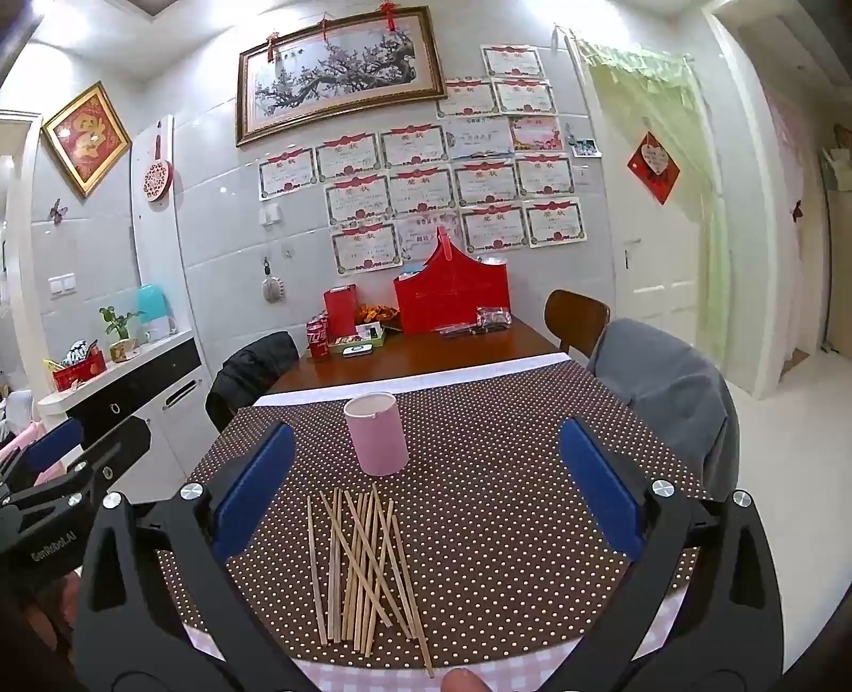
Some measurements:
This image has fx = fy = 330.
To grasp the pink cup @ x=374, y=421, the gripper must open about 7.7 cm.
